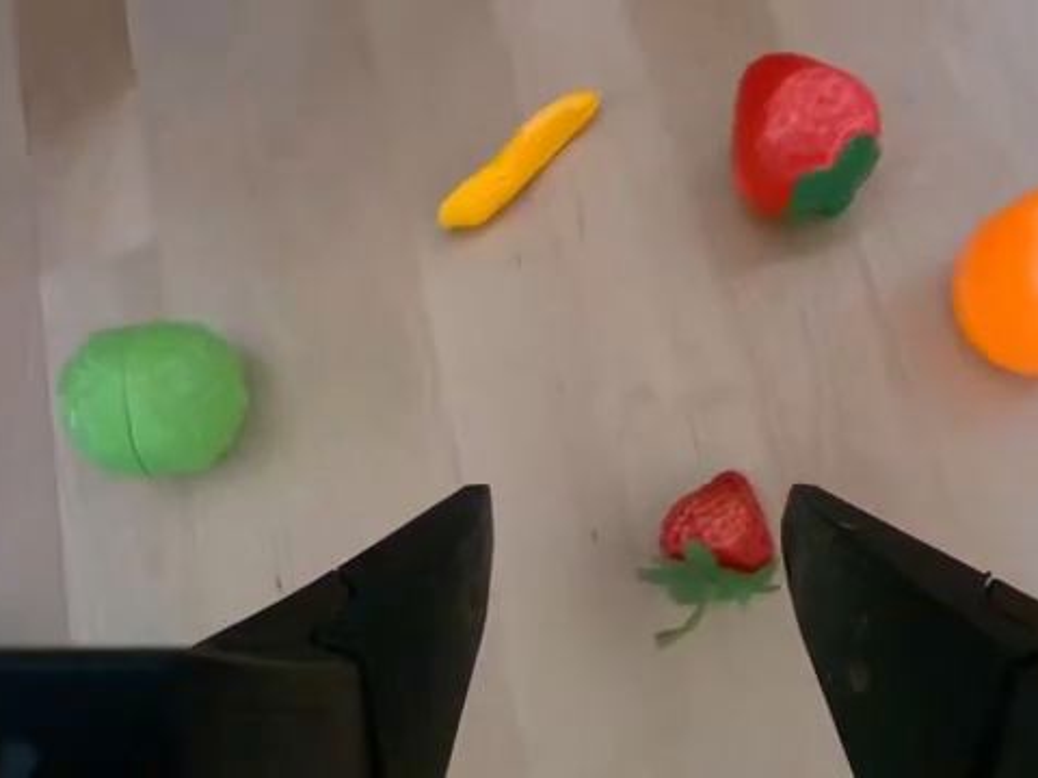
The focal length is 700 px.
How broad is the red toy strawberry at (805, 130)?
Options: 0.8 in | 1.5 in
1.5 in
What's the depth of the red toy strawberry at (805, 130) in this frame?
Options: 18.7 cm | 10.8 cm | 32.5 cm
18.7 cm
